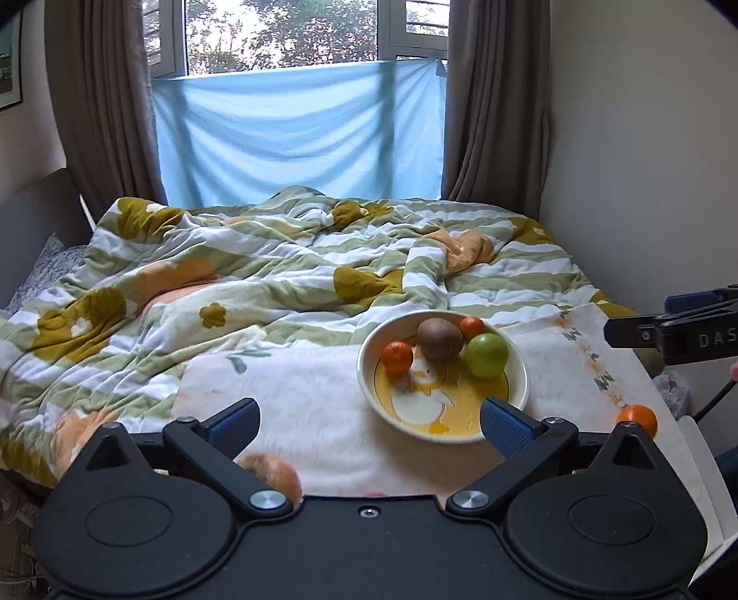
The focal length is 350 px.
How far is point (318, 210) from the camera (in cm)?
113.8
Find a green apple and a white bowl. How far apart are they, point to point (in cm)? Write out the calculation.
Green apple: pixel (488, 353), depth ≈ 36.7 cm
White bowl: pixel (401, 327), depth ≈ 43.6 cm
Offset in the image plane ≈ 9.6 cm
Depth offset = 43.6 − 36.7 = 6.9 cm
Total distance = √(offset in the image plane² + depth offset²) = √(9.6² + 6.9²) = 11.8 cm
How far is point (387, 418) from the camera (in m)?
0.32
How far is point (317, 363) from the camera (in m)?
0.42
